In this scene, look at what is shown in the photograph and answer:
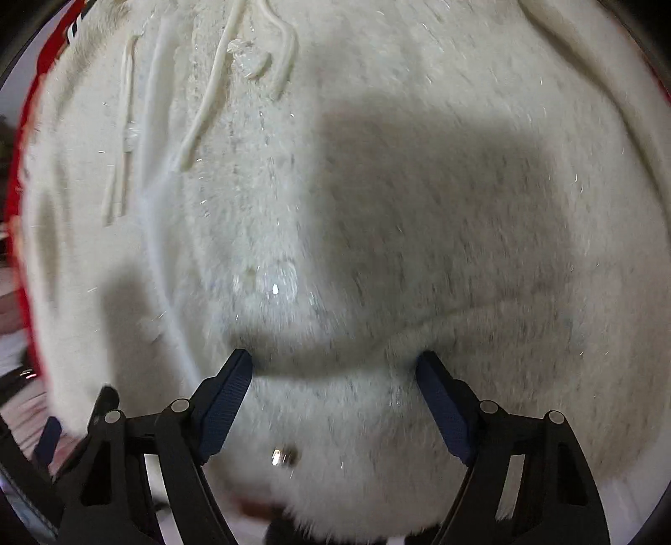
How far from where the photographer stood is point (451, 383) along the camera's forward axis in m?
0.08

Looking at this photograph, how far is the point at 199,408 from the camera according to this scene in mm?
65
